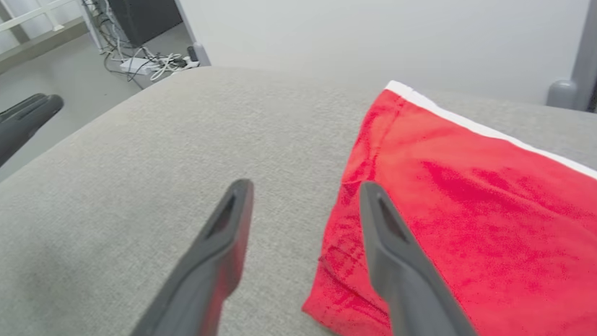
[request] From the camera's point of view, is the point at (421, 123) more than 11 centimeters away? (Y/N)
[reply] Y
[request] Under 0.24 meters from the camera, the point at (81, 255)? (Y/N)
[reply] N
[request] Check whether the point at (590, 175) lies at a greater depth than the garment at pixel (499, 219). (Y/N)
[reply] Y
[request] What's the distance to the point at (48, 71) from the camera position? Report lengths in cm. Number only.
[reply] 216.4
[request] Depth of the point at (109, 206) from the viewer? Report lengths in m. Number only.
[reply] 0.349
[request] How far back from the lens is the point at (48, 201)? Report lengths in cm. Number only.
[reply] 38.5
